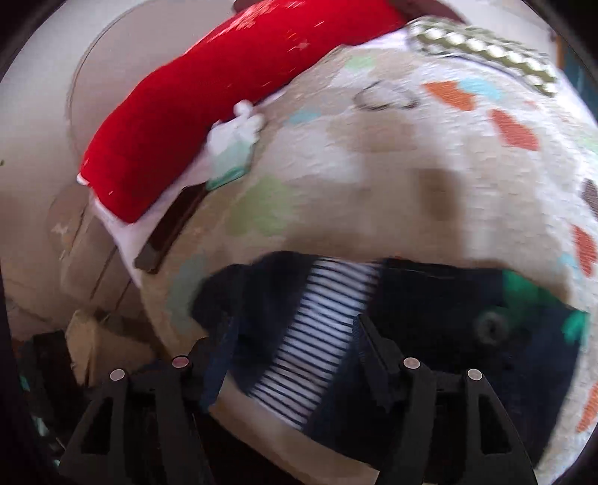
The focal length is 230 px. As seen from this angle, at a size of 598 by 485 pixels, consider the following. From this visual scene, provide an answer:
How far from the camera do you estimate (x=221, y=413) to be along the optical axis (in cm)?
17.4

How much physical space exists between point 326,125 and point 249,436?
0.38m

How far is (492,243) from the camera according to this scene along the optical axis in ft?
0.47

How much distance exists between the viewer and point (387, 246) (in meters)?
0.18

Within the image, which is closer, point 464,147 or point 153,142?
point 464,147

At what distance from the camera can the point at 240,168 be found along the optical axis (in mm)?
297

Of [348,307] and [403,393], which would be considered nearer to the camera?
[403,393]

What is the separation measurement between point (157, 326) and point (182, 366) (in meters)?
0.21

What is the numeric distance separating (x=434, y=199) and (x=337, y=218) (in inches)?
3.80

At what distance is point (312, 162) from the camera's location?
0.25 meters

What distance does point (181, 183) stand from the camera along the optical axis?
364 mm

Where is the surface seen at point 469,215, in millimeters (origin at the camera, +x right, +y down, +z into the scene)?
(158, -38, 161)

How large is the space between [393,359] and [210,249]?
22.6 cm

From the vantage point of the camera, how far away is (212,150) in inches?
12.57

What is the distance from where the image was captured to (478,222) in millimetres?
155

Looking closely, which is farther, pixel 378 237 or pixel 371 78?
pixel 371 78

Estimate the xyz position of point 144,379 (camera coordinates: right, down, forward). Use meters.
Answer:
(-0.056, 0.045, 0.063)
